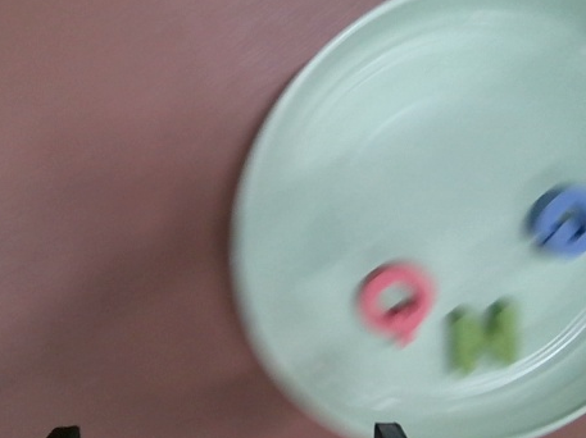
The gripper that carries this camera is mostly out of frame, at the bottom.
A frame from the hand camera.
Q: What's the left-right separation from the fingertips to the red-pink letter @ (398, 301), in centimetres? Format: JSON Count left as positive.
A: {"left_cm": -7.4}
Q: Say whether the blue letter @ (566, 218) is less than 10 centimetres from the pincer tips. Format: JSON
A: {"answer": false}
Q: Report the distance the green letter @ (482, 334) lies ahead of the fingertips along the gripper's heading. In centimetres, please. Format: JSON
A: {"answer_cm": 7.0}
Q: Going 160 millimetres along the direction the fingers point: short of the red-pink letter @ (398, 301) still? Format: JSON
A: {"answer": false}
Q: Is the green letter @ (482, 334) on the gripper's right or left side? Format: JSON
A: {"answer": "right"}
